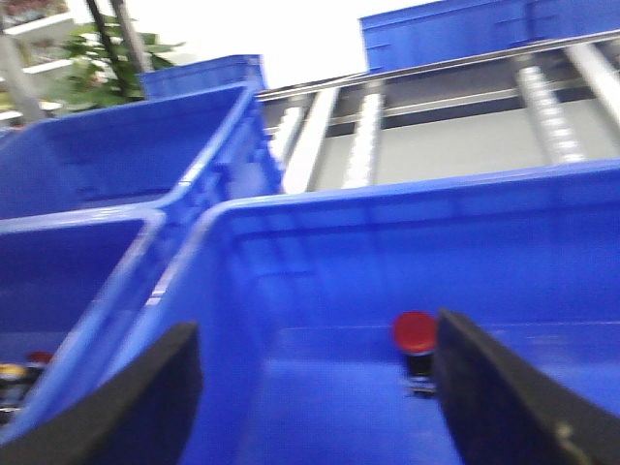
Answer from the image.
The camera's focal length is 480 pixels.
the red cap at 414,328 depth: 0.374 m
the red cap at 414,328 left/right of gripper: Right
